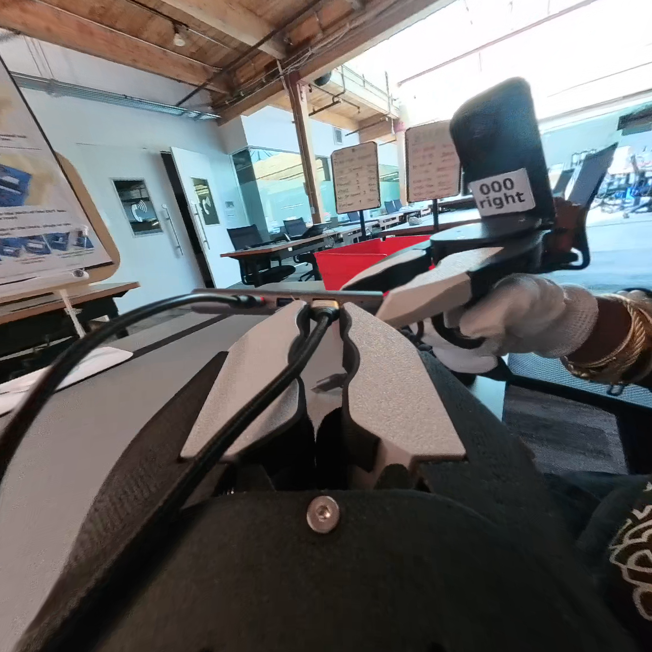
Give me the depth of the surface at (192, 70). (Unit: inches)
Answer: That's 162.8 inches.
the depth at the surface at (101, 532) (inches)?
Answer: 2.0 inches, roughly.
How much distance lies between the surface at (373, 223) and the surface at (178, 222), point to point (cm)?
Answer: That's roughly 331.2 centimeters.
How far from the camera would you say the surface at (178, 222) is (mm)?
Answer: It's 4723 millimeters away.
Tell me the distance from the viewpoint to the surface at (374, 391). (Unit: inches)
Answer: 3.1 inches.
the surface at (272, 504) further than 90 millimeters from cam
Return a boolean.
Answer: False
